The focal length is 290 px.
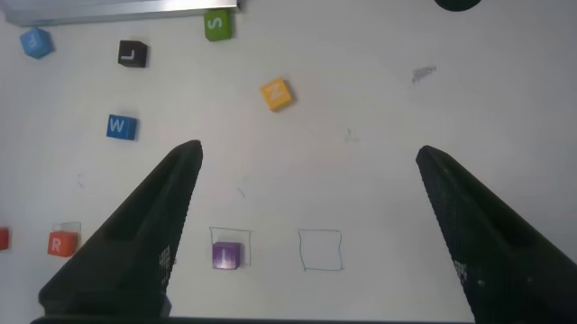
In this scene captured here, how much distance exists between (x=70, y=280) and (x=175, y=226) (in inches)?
1.35

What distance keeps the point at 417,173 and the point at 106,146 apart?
394mm

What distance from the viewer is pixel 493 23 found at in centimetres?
31.5

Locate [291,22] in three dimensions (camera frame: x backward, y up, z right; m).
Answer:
(-0.349, 0.172, 0.006)

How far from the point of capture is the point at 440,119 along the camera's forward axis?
0.324 m

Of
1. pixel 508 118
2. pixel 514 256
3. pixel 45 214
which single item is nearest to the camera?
pixel 514 256

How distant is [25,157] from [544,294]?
1.802ft

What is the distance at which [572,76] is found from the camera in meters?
0.304

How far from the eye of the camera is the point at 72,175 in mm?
397

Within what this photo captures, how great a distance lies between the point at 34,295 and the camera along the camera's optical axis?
405 millimetres

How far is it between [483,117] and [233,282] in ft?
1.134

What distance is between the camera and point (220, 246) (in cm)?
34.8

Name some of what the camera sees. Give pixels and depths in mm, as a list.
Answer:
- empty square (321, 250): 345 mm

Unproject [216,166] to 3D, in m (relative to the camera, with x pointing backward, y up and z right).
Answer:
(-0.364, -0.002, -0.086)

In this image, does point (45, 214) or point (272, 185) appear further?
point (45, 214)

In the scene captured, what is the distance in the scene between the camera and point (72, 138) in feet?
1.303

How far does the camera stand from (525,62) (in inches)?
12.24

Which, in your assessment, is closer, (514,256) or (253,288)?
(514,256)
